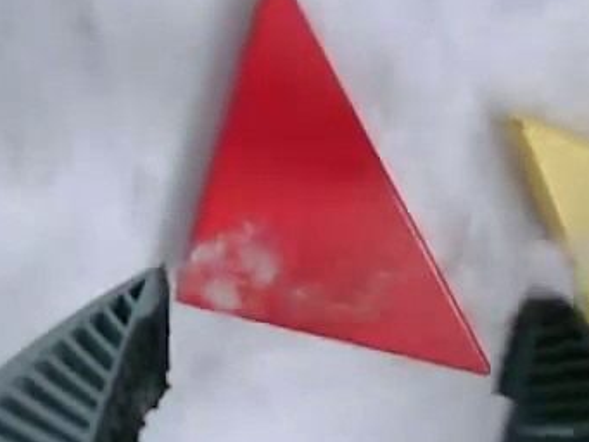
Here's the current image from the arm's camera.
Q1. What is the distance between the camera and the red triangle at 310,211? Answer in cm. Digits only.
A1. 15

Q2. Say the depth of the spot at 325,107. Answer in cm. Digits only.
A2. 15

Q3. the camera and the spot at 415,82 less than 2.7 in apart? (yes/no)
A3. no

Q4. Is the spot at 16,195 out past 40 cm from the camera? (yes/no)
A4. no

